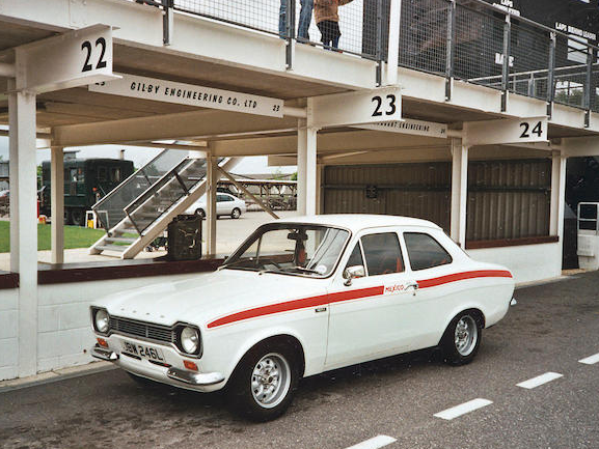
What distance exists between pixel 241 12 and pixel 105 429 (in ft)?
15.1

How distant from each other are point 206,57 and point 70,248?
49.3 feet

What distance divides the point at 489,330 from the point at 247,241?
13.7ft

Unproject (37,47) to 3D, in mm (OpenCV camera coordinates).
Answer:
(-2614, -1774, 6468)

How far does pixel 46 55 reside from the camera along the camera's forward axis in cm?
637

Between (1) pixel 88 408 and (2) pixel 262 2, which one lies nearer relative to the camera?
(1) pixel 88 408

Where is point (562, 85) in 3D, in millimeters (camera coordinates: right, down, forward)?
(5301, -2808, 13002)

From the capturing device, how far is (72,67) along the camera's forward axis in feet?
19.9

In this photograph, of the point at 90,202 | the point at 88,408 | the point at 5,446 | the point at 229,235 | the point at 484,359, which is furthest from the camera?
the point at 90,202

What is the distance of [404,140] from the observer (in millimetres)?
13277

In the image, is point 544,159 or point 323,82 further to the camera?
point 544,159

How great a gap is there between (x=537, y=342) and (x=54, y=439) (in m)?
6.02

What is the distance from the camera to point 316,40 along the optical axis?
8358 millimetres

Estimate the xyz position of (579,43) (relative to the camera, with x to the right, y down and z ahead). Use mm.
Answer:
(5596, -3627, 12859)

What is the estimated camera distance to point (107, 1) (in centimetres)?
607

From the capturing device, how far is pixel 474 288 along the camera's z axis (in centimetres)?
713

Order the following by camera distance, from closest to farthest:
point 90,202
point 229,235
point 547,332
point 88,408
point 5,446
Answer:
point 5,446 < point 88,408 < point 547,332 < point 229,235 < point 90,202

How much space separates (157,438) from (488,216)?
12908 millimetres

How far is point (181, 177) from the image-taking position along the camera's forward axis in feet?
60.6

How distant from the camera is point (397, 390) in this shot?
6.22m

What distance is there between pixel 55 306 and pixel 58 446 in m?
2.40

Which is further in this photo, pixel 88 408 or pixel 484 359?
pixel 484 359

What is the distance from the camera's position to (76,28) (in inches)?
231
